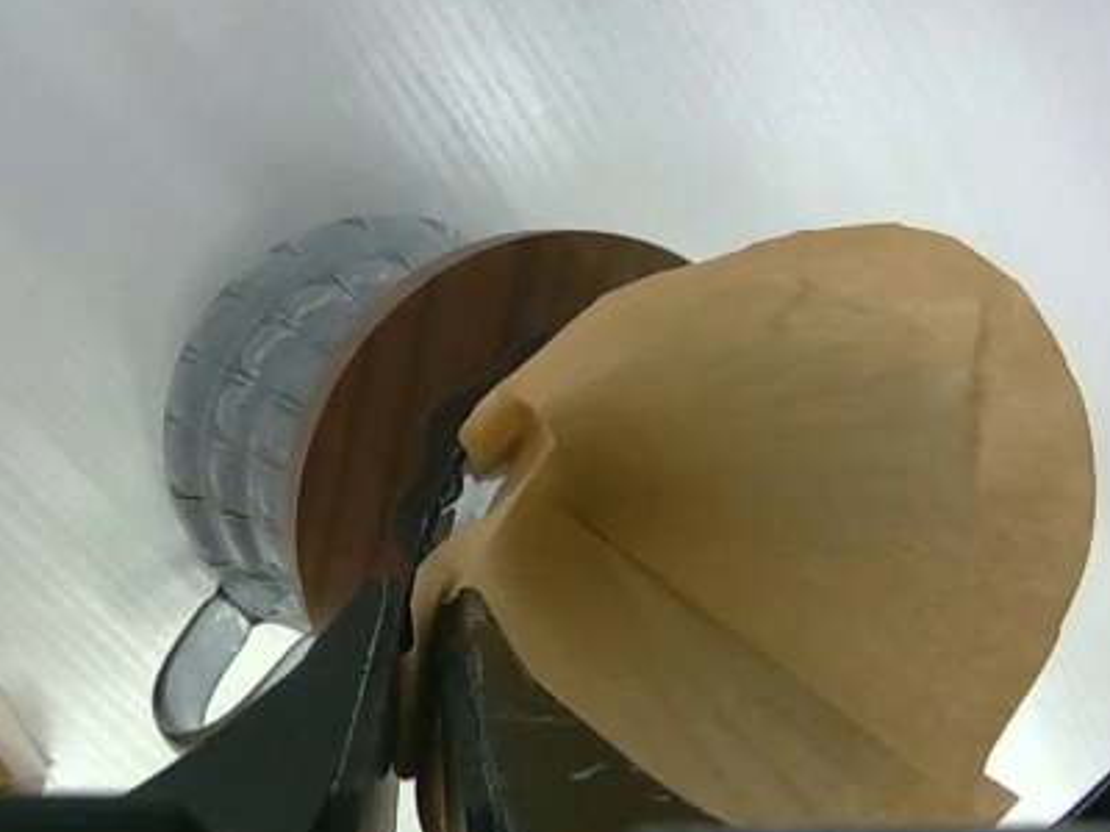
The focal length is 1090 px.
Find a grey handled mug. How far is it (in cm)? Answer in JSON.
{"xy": [259, 356], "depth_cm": 24.9}
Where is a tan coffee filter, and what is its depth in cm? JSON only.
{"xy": [781, 544], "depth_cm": 17.3}
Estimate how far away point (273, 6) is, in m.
0.258
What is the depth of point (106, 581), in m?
0.278
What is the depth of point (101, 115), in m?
0.252
